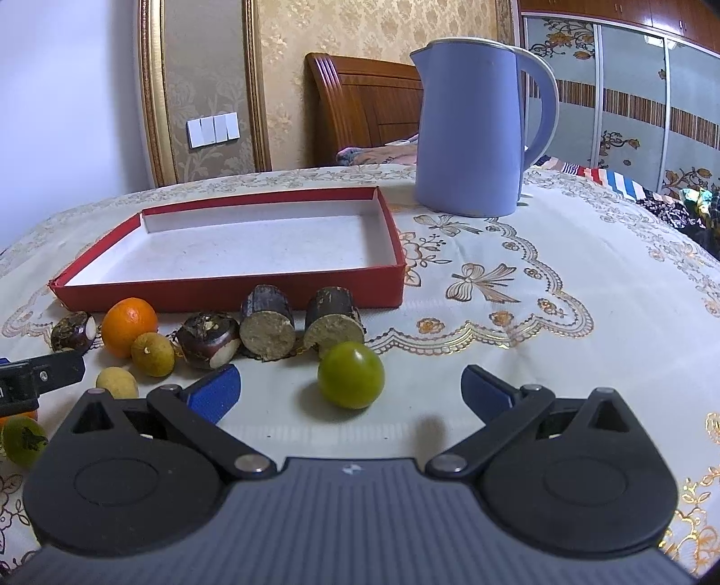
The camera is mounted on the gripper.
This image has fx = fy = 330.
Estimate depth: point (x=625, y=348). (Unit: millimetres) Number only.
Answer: 178
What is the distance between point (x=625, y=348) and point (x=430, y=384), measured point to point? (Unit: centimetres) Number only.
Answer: 15.4
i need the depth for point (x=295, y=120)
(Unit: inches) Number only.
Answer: 44.8
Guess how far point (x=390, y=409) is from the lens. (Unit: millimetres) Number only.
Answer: 162
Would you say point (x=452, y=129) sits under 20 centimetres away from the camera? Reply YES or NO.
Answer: NO.
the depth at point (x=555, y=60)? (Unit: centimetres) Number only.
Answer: 224.9
